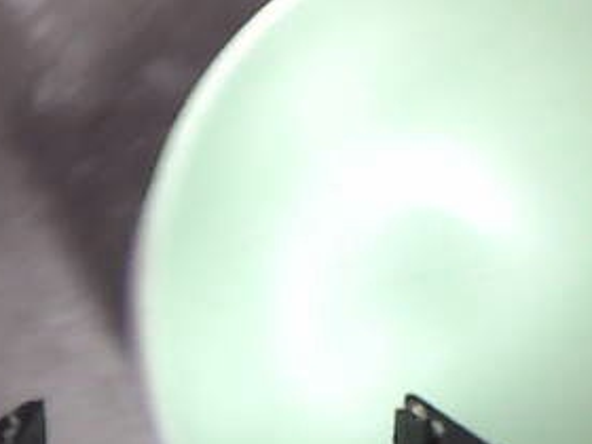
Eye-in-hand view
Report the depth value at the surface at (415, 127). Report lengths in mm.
262

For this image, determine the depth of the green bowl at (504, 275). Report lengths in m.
0.284

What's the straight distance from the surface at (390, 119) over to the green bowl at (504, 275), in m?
0.062

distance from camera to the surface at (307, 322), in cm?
26.9

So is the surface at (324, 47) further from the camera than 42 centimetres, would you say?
Nope

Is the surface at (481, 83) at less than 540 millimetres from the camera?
Yep

